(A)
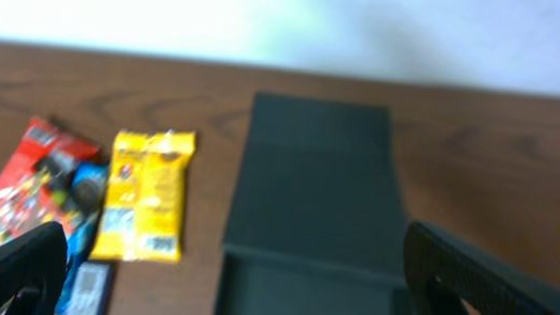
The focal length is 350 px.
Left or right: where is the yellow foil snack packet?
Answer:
left
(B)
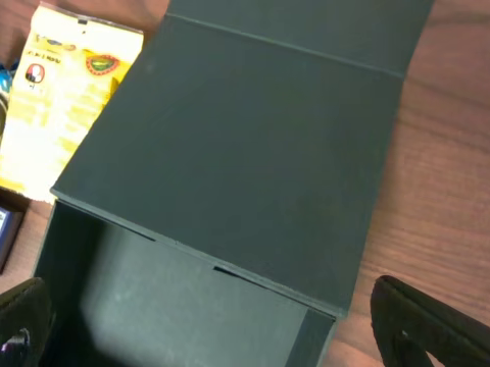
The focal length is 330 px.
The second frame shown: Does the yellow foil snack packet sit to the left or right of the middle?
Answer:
left
